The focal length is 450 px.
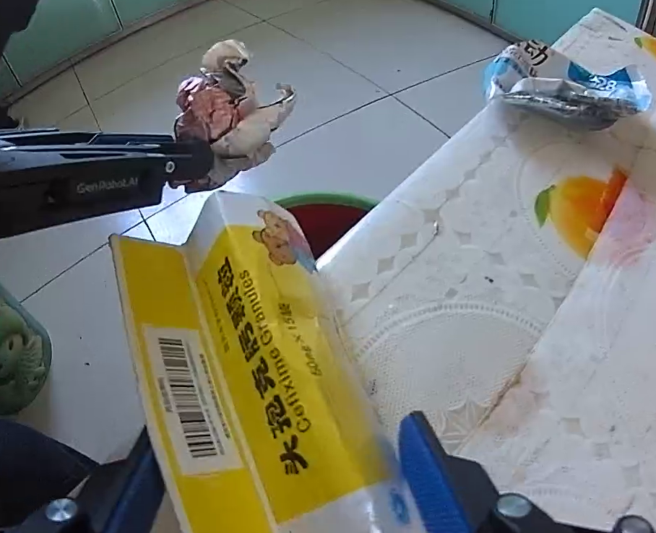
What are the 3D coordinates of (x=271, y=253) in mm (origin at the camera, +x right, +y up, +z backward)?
(-17, 4, -130)

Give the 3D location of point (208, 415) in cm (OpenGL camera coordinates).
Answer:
(-2.9, -3.6, -10.1)

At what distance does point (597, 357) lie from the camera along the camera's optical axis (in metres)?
0.137

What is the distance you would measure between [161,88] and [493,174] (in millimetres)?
1123

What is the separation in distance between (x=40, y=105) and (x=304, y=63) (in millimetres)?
864

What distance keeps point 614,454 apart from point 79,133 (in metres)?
0.261

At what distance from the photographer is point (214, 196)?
0.135m

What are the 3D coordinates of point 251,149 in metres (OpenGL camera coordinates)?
(-0.039, 0.062, -0.225)

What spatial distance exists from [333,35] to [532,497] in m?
1.261

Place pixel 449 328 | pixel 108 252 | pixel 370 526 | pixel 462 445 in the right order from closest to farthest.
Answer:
pixel 370 526 < pixel 462 445 < pixel 449 328 < pixel 108 252

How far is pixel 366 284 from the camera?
0.527 ft

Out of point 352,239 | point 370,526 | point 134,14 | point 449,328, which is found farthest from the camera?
point 134,14

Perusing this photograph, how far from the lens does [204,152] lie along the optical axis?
21.2cm

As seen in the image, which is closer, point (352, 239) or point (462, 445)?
point (462, 445)

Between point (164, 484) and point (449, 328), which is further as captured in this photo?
point (449, 328)

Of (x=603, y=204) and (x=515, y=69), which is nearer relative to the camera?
(x=603, y=204)

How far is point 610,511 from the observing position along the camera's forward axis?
10.7cm

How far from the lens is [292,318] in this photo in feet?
0.385

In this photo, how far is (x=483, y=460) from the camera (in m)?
0.122

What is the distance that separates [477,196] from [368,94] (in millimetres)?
861

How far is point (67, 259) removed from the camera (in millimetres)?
777

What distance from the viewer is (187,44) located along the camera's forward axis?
1.214 m
